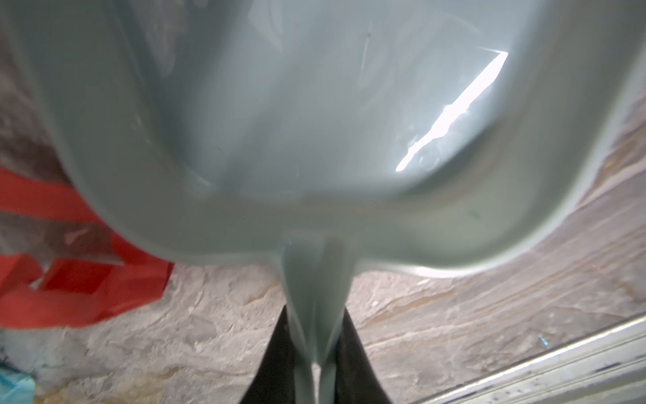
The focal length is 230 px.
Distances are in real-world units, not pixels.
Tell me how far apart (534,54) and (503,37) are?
11 millimetres

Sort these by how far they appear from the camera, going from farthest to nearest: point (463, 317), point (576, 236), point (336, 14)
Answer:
point (463, 317), point (576, 236), point (336, 14)

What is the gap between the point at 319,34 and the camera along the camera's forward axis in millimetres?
61

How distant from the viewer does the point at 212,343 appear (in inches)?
5.43

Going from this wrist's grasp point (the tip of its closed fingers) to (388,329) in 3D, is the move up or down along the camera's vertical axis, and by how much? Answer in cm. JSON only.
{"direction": "down", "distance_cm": 2.3}

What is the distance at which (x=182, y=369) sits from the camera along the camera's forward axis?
0.16 m

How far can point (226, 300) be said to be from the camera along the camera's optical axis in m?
0.12

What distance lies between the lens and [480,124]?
7.1cm

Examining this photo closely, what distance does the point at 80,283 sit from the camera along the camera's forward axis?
0.07 meters

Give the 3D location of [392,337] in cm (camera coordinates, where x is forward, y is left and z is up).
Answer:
(13.1, -4.3, -8.0)

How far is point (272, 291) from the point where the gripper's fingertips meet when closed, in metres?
0.03

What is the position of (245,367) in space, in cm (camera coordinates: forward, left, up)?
(15.3, 4.9, -11.2)

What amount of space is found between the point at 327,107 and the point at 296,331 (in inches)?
2.56

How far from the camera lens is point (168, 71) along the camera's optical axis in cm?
6.6

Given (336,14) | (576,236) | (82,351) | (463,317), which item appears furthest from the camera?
(82,351)

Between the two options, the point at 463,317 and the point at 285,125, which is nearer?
the point at 285,125

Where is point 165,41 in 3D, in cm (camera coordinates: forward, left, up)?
(6.2, 4.2, 3.9)

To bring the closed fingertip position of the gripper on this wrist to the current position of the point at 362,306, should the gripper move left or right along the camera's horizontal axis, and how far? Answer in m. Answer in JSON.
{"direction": "right", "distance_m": 0.024}

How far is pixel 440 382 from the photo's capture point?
0.16 m

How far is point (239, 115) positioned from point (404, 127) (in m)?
0.05

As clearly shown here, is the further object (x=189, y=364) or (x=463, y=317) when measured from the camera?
(x=189, y=364)

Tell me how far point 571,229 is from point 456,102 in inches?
2.91

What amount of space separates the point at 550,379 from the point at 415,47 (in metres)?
0.22

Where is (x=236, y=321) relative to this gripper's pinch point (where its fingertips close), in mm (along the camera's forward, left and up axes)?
(32, 45, -17)

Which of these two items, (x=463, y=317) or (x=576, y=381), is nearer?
(x=463, y=317)

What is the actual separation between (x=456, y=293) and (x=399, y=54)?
105 mm

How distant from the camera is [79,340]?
0.14m
